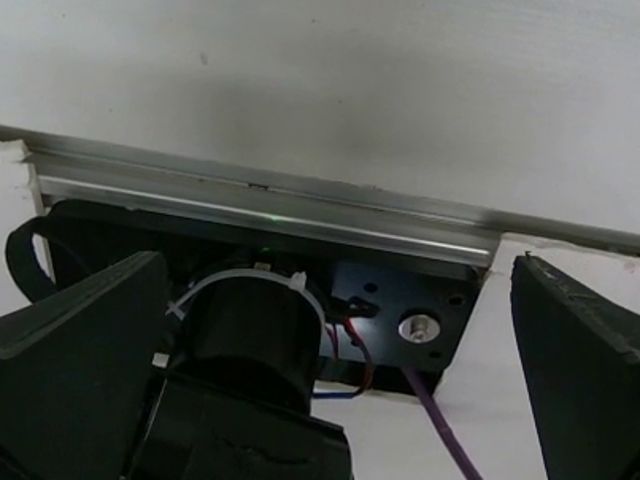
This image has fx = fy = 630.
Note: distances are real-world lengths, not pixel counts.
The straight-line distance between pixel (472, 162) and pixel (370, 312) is 9 cm.
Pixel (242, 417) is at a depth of 20 cm.
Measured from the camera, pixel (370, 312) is 30 cm away.
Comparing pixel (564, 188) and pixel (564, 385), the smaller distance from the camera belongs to pixel (564, 385).
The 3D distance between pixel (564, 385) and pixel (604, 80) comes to 15 cm.
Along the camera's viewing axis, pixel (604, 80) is 22 cm out.
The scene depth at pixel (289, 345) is 26 cm.
